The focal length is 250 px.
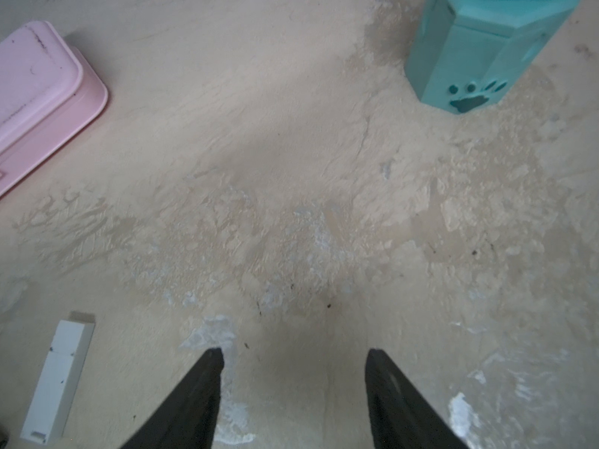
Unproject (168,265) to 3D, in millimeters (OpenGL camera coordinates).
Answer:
(-81, -24, -155)

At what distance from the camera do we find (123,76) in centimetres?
20.4

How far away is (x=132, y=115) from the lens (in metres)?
0.191

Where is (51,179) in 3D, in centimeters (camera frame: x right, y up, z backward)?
(-18.7, 3.1, -18.5)

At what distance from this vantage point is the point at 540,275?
12.8 cm

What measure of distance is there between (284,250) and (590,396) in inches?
5.94

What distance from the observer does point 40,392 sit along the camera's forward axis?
0.137 m

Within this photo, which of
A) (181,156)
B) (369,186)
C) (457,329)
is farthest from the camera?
(181,156)

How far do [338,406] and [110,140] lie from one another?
8.87 inches

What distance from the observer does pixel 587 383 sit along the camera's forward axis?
0.376ft

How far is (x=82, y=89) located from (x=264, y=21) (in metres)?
0.143

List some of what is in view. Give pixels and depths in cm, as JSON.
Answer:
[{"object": "pink case", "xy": [5, 116], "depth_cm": 16.6}]

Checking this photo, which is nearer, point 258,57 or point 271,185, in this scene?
point 271,185

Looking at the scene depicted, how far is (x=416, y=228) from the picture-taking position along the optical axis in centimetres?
14.2

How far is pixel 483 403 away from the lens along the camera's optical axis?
117 mm

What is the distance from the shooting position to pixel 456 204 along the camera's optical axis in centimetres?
14.3

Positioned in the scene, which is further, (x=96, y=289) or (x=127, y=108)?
(x=127, y=108)

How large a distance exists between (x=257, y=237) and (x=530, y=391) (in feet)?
0.486
